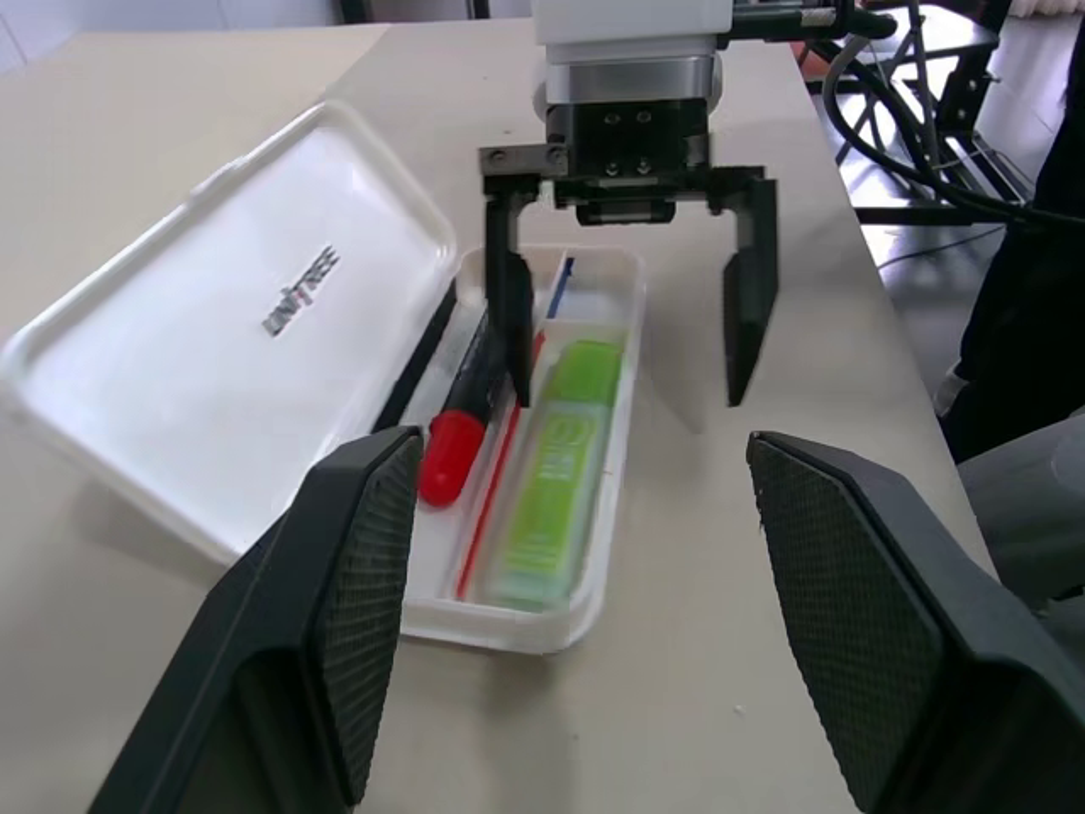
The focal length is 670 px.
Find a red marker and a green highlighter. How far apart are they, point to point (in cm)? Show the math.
Red marker: at (467, 409), depth ≈ 24.4 cm
Green highlighter: at (560, 473), depth ≈ 22.7 cm
Difference across the image ≈ 4.0 cm
Depth difference = 24.4 − 22.7 = 1.7 cm
Distance = √(difference across the image² + depth difference²) = √(4.0² + 1.7²) = 4.3 cm
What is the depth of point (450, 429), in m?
0.237
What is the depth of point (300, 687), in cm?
5.9
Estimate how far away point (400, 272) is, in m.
0.243
